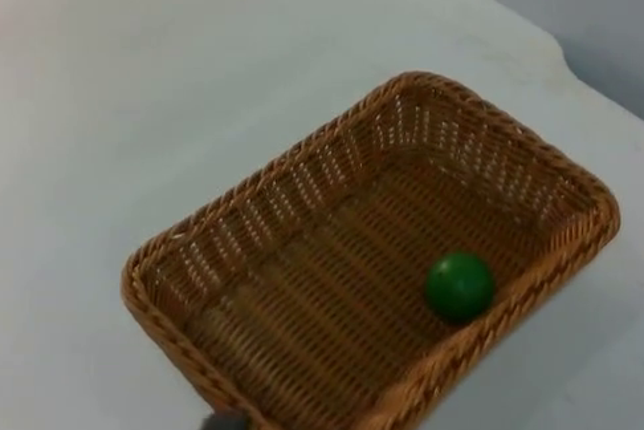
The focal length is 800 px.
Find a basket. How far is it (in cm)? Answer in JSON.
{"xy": [278, 296], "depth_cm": 54.9}
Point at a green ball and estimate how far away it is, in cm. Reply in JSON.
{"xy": [461, 283], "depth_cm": 50.8}
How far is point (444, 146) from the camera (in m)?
0.611
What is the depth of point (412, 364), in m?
0.512
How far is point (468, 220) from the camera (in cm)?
59.1
